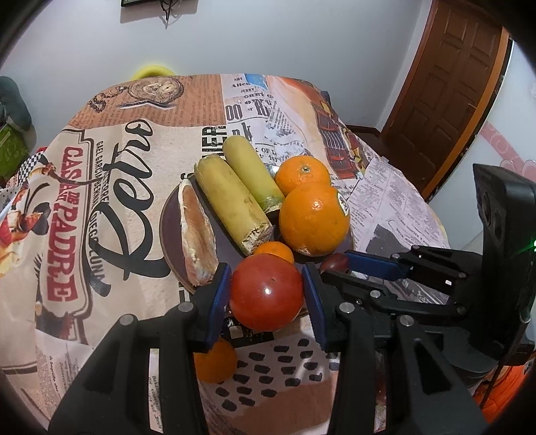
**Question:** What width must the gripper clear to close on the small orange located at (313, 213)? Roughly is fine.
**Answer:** 6 centimeters.

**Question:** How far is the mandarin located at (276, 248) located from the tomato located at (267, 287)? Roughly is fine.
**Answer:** 6 centimeters.

